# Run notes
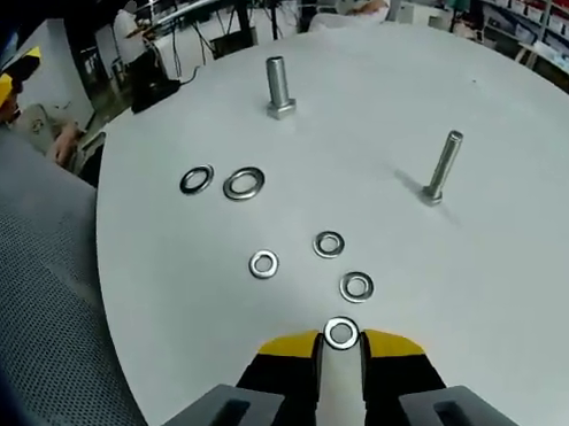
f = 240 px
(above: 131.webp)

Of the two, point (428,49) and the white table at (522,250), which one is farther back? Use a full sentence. Between point (428,49) and the white table at (522,250), the object deeper in the scene is point (428,49).
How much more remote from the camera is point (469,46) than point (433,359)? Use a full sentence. The depth of point (469,46) exceeds that of point (433,359) by 381 mm.
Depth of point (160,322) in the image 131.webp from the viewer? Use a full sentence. Looking through the camera, point (160,322) in the image 131.webp is about 140 mm away.
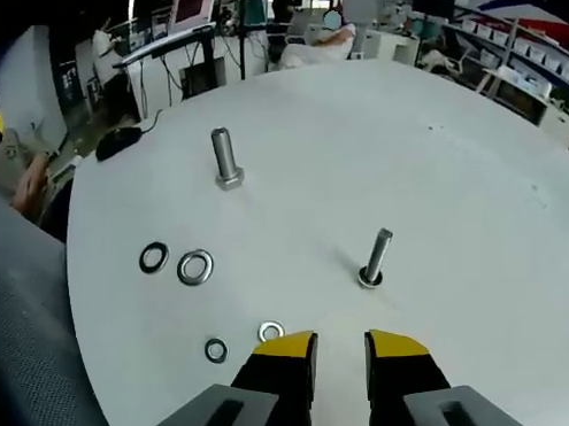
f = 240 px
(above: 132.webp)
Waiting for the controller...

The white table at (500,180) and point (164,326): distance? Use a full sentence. The Euclidean distance from the white table at (500,180) to point (164,326) measures 453 mm.
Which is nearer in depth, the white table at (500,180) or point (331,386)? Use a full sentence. Of the white table at (500,180) and point (331,386), nearest the camera position is point (331,386).
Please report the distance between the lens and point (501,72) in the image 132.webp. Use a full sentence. In camera coordinates, point (501,72) in the image 132.webp has a depth of 1562 mm.
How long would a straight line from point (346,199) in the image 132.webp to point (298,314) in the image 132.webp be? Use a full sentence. The straight-line distance between point (346,199) in the image 132.webp and point (298,314) in the image 132.webp is 130 mm.
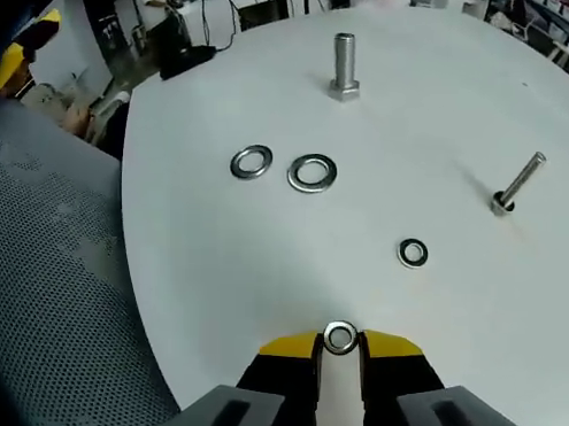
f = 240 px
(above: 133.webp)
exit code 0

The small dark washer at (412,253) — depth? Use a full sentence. The small dark washer at (412,253) has a depth from the camera of 130 mm.
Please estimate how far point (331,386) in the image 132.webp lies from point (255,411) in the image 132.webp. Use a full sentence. The Euclidean distance from point (331,386) in the image 132.webp to point (255,411) in the image 132.webp measures 105 mm.
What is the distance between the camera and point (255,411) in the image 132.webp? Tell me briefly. The depth of point (255,411) in the image 132.webp is 50 mm.
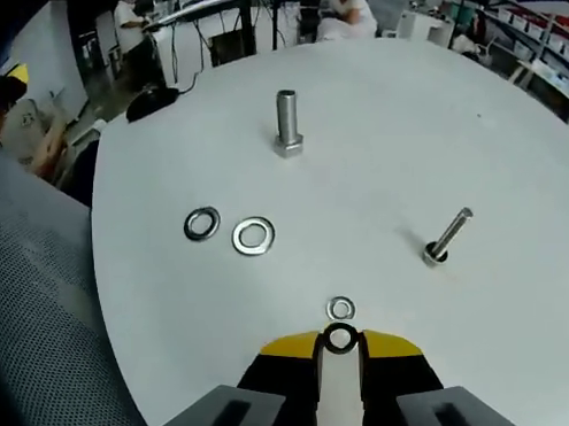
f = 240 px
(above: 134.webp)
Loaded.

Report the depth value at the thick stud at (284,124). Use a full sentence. Measured from the camera, the thick stud at (284,124) is 231 mm away.
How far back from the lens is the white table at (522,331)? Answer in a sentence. The distance from the camera to the white table at (522,331) comes out to 111 mm.
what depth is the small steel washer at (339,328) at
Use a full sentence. The photo places the small steel washer at (339,328) at a depth of 114 mm.
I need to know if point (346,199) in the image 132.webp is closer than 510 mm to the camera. Yes.
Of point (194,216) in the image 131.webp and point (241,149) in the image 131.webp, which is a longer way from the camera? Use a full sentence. Between point (194,216) in the image 131.webp and point (241,149) in the image 131.webp, the one lying at greater depth is point (241,149) in the image 131.webp.
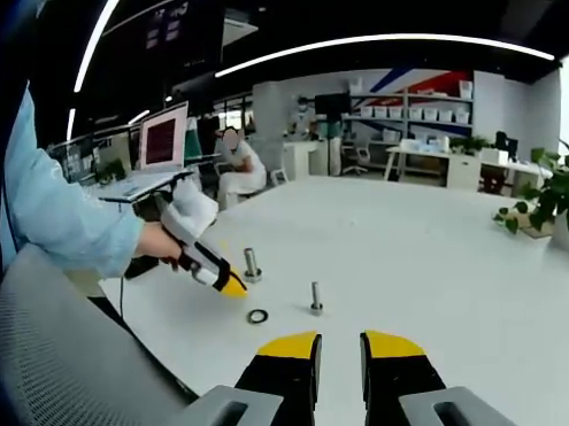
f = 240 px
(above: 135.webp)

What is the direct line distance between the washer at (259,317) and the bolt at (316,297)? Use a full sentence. The washer at (259,317) and the bolt at (316,297) sit about 101 mm from each other.
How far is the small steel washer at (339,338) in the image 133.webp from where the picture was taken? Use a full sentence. The small steel washer at (339,338) in the image 133.webp sits 116 mm from the camera.
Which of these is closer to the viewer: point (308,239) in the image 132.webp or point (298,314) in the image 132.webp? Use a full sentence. Between point (308,239) in the image 132.webp and point (298,314) in the image 132.webp, the one that comes first in depth is point (298,314) in the image 132.webp.
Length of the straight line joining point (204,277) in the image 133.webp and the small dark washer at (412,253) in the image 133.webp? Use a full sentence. Between point (204,277) in the image 133.webp and the small dark washer at (412,253) in the image 133.webp, the distance is 133 mm.
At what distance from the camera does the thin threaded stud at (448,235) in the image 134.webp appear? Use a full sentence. From the lens, the thin threaded stud at (448,235) in the image 134.webp is about 139 mm away.
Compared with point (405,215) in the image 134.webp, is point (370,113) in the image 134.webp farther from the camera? Yes.
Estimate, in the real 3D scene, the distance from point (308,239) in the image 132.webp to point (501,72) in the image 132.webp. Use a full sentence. Point (501,72) in the image 132.webp lies at a distance from point (308,239) in the image 132.webp of about 3148 mm.
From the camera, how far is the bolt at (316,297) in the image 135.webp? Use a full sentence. The camera sees the bolt at (316,297) in the image 135.webp at a depth of 361 mm.
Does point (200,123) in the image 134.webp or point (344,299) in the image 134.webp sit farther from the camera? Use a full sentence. Ranking point (200,123) in the image 134.webp and point (344,299) in the image 134.webp by depth, the farther comes out as point (200,123) in the image 134.webp.
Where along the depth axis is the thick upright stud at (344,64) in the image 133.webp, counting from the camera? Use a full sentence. The camera is separated from the thick upright stud at (344,64) in the image 133.webp by 191 mm.
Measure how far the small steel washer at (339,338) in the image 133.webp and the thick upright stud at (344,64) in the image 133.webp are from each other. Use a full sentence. The real-world distance between the small steel washer at (339,338) in the image 133.webp and the thick upright stud at (344,64) in the image 133.webp is approximately 220 mm.
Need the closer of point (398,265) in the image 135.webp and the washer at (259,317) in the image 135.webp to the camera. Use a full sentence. Looking at point (398,265) in the image 135.webp and the washer at (259,317) in the image 135.webp, the camera sits closer to the washer at (259,317) in the image 135.webp.
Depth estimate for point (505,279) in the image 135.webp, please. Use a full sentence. Seen from the camera, point (505,279) in the image 135.webp lies at a depth of 335 mm.
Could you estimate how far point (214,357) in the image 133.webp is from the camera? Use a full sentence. Point (214,357) in the image 133.webp lies at roughly 123 mm from the camera.
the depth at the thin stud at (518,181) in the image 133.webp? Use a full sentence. The thin stud at (518,181) in the image 133.webp appears at a camera distance of 102 mm.
